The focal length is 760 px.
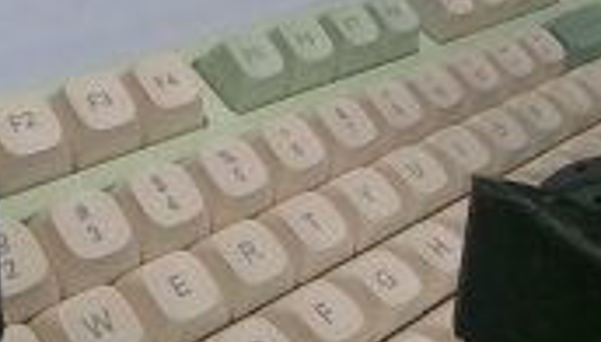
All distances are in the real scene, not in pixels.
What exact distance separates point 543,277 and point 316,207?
0.09m

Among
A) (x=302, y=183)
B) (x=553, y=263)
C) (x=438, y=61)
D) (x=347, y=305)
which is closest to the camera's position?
(x=553, y=263)

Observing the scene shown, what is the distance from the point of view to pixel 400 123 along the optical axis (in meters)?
0.20

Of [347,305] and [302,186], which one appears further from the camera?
[302,186]

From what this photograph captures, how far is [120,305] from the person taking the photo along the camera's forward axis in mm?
136

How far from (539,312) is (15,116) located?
4.20 inches

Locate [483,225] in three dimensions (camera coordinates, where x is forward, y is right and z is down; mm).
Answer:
(102, 22, 7)

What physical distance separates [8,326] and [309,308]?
59mm

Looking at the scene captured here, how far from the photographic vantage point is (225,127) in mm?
186

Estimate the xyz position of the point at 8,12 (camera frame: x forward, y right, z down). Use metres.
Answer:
(0.236, -0.094, -0.052)

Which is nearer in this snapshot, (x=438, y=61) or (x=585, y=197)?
(x=585, y=197)

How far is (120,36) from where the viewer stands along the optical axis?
247 mm

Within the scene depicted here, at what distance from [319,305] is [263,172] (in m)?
0.03

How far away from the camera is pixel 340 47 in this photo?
8.49 inches

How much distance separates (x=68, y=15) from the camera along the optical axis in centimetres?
24.5

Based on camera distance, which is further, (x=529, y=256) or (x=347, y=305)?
(x=347, y=305)

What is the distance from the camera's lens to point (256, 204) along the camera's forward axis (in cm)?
16.9

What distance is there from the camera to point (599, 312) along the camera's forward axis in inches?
3.23

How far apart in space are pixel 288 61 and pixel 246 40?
0.043 ft

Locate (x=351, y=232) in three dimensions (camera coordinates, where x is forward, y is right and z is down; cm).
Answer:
(17.7, 1.1, 1.4)

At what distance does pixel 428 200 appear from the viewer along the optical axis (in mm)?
193

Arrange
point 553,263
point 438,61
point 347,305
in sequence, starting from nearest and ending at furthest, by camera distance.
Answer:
point 553,263, point 347,305, point 438,61
